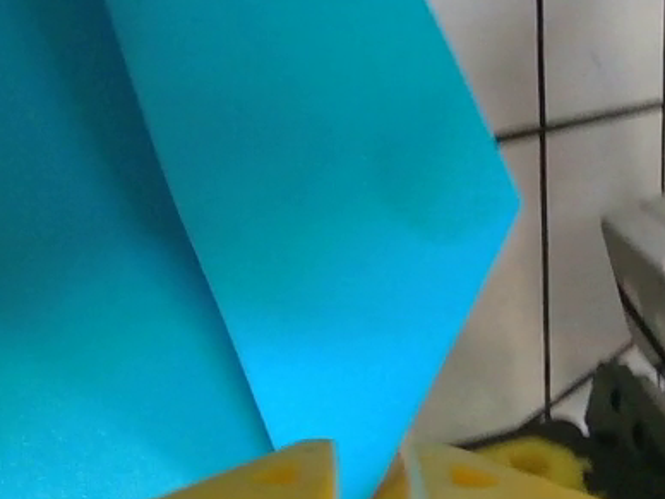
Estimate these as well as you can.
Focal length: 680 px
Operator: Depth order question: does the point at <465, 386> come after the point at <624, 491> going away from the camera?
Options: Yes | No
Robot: Yes
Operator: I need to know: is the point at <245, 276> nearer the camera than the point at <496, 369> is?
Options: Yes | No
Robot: Yes
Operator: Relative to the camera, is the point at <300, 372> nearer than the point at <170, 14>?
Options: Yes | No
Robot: No
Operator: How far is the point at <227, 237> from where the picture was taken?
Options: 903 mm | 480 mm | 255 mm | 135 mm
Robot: 135 mm
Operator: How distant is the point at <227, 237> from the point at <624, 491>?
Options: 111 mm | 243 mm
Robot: 111 mm
